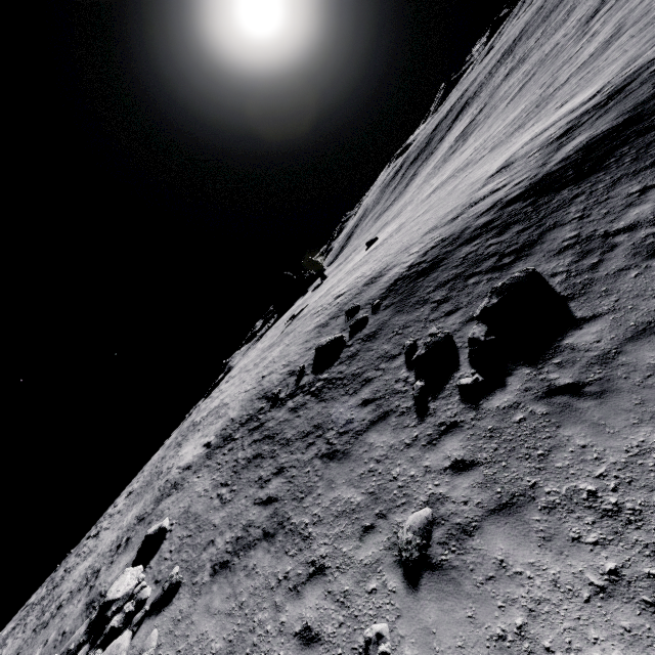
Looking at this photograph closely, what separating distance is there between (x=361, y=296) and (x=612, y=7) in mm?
31228

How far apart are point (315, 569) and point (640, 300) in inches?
342

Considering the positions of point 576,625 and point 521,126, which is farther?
point 521,126

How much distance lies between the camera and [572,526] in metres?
4.68

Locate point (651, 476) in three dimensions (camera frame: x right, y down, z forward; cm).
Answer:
(445, 205, 450)

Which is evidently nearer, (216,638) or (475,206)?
(216,638)

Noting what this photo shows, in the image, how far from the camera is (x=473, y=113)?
180 ft

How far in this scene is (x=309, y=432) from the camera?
450 inches

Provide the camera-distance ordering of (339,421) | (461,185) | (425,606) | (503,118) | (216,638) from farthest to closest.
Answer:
(503,118) → (461,185) → (339,421) → (216,638) → (425,606)

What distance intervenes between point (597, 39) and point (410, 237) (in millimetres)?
20109

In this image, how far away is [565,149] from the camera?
550 inches

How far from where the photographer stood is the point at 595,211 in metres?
9.62

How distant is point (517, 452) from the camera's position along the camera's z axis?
602cm

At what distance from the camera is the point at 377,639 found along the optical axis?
513 cm

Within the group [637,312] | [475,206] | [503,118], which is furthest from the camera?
[503,118]

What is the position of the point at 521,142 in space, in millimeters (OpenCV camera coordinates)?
(11455, -10911, 19344)

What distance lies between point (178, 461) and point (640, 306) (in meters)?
22.4

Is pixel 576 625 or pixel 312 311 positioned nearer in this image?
pixel 576 625

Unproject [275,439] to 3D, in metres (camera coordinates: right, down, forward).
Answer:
(-2.00, 4.34, 12.68)

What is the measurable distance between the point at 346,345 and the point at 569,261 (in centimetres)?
883

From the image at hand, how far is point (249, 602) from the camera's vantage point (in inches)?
291

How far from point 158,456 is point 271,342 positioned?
49.4ft

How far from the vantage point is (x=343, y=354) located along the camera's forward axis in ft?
47.8
